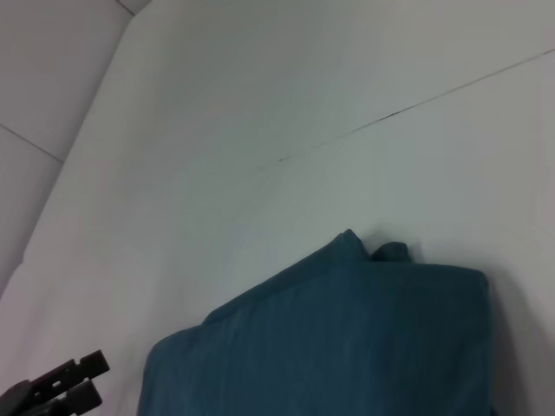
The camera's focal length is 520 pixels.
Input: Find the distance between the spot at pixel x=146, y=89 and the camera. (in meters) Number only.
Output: 0.852
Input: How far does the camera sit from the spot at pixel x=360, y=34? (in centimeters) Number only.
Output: 48.9
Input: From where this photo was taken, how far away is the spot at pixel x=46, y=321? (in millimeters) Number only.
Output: 668
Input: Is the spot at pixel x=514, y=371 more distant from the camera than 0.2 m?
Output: yes
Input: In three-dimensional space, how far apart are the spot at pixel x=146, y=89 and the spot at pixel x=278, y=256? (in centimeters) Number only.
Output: 54.4
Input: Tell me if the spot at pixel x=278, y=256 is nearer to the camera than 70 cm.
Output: yes
